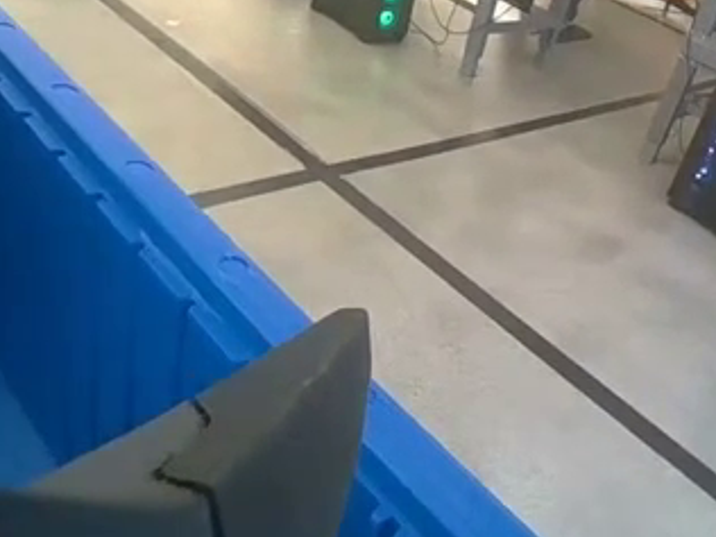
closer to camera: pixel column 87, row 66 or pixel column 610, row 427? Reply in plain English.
Comparing pixel column 87, row 66 and pixel column 610, row 427, the smaller distance from the camera belongs to pixel column 610, row 427.
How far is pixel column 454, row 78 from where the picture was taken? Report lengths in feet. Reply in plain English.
The range from the camera to pixel column 454, row 78 is 10 feet.
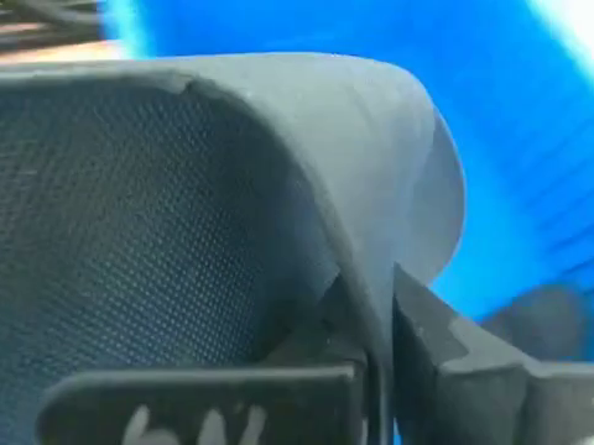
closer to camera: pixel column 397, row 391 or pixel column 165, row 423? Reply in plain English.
Comparing pixel column 397, row 391 and pixel column 165, row 423, the smaller distance from the camera belongs to pixel column 165, row 423.
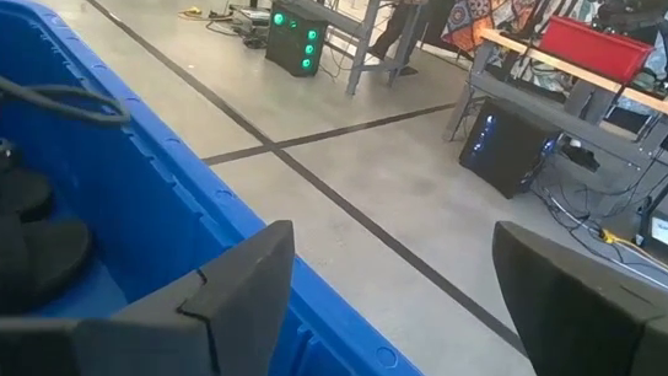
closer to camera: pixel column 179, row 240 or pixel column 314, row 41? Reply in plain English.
Comparing pixel column 179, row 240 and pixel column 314, row 41, the smaller distance from the camera belongs to pixel column 179, row 240.
